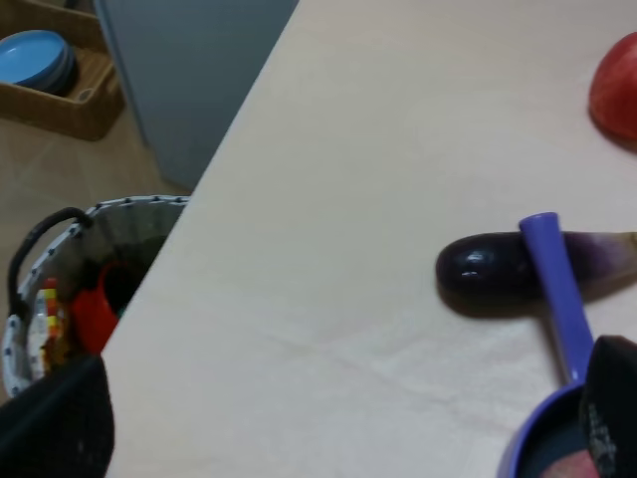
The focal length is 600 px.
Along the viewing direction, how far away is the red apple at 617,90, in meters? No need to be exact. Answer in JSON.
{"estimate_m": 0.45}
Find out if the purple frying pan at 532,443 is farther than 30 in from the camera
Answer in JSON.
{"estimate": false}
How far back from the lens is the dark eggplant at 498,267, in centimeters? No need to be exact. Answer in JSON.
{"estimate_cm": 37}
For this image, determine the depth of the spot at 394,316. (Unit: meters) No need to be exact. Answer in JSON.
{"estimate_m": 0.39}
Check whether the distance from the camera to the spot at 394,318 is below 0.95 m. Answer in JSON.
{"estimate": true}
